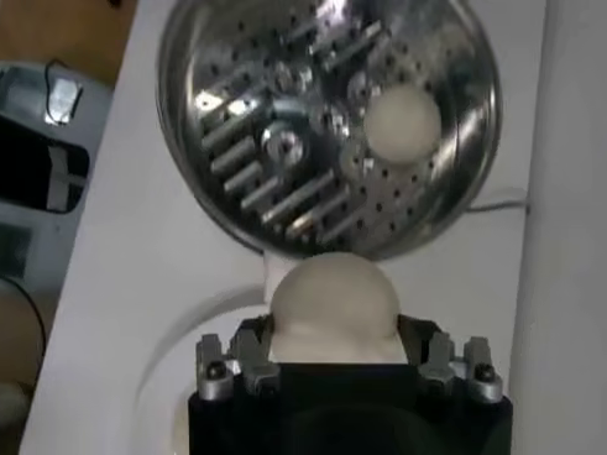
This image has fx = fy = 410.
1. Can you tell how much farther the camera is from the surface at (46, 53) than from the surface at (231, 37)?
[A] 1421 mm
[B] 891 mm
[B]
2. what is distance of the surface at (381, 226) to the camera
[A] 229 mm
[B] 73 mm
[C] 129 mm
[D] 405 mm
[D]
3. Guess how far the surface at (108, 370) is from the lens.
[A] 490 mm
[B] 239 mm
[A]
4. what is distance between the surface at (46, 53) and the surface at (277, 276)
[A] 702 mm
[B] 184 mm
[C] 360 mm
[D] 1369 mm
[D]
